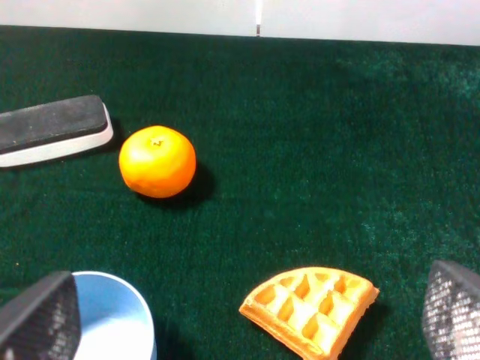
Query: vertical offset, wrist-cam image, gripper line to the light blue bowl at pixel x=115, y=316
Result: 177 millimetres down
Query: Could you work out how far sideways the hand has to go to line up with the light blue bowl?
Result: 107 millimetres to the left
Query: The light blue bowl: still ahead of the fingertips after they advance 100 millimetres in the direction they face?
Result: Yes
